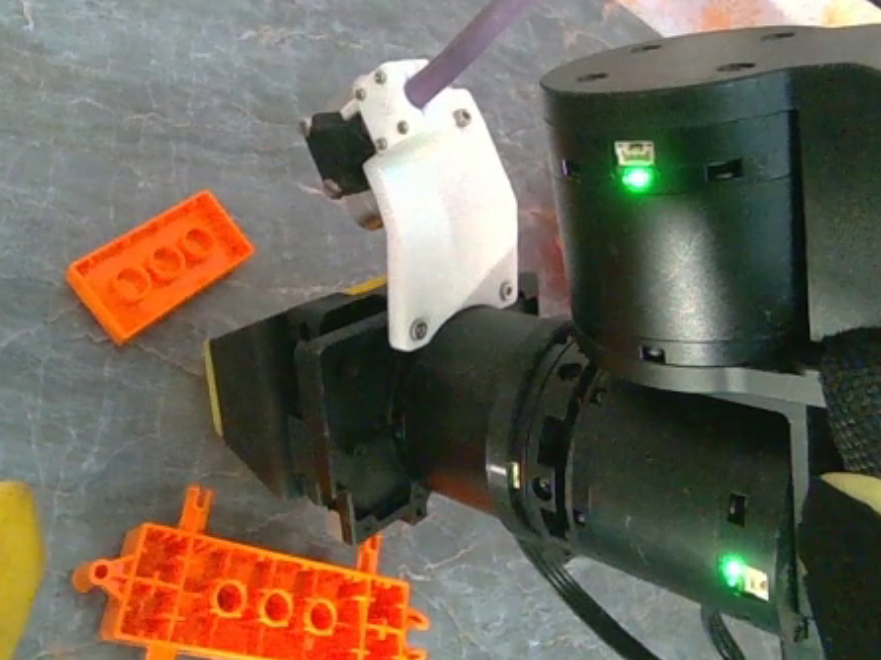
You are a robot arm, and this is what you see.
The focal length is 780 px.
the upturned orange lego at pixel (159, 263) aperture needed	3.4 cm
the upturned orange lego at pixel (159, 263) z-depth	28.7 cm
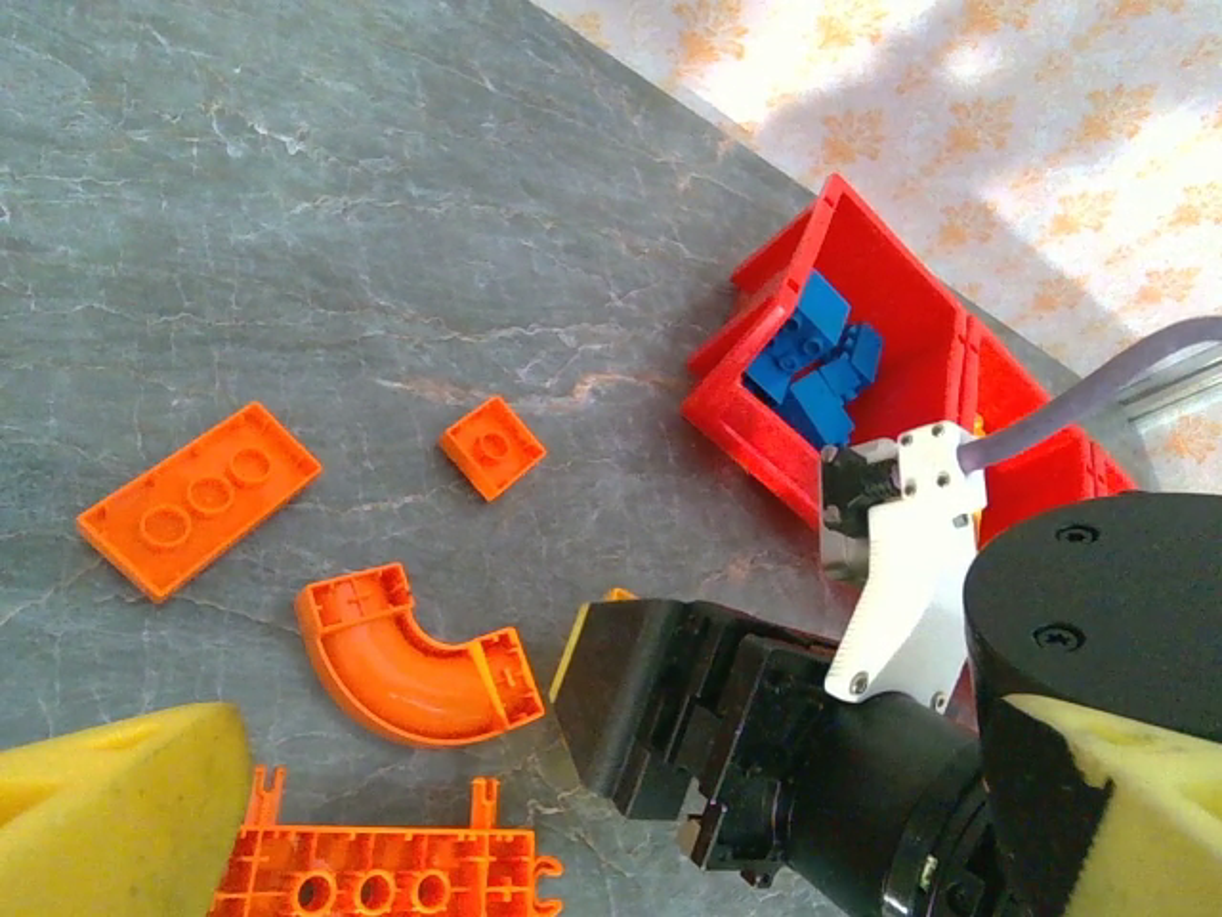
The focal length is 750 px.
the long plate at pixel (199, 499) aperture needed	3.2 cm
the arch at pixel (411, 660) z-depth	24.5 cm
